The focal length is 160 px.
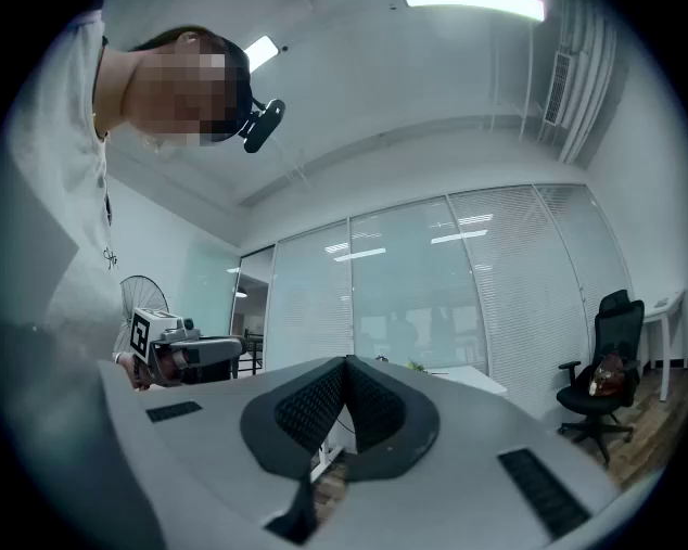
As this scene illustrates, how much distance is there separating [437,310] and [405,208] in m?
1.053

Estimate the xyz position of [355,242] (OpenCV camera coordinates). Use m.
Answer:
(0.118, -0.339, 1.679)

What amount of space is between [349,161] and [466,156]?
1.570 meters

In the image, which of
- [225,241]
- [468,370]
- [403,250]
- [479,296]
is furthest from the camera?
[225,241]

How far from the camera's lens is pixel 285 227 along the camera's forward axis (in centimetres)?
220.4

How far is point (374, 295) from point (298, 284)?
0.869 metres

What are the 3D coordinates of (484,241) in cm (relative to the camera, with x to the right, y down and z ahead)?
(122.0, -29.7, 115.0)

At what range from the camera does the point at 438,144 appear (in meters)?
1.634

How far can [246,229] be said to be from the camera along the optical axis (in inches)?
106.07

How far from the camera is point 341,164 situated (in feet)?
7.232

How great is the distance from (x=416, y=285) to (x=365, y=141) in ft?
6.958

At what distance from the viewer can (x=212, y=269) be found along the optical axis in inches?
81.51

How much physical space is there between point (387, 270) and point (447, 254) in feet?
1.788

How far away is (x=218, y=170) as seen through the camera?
78.44 inches

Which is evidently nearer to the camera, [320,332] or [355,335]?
[355,335]

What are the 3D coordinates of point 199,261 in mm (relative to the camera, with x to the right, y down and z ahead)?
(-2069, -191, 1899)

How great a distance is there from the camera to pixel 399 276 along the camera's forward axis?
1385 mm

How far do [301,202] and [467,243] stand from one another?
2.150 metres

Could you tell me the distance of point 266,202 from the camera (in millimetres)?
2709

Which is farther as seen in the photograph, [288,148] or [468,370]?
[288,148]

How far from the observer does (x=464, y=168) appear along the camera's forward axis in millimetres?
1397

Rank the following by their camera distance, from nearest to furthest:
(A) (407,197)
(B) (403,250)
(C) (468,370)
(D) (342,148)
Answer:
1. (C) (468,370)
2. (B) (403,250)
3. (A) (407,197)
4. (D) (342,148)

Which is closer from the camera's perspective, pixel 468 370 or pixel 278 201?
pixel 468 370
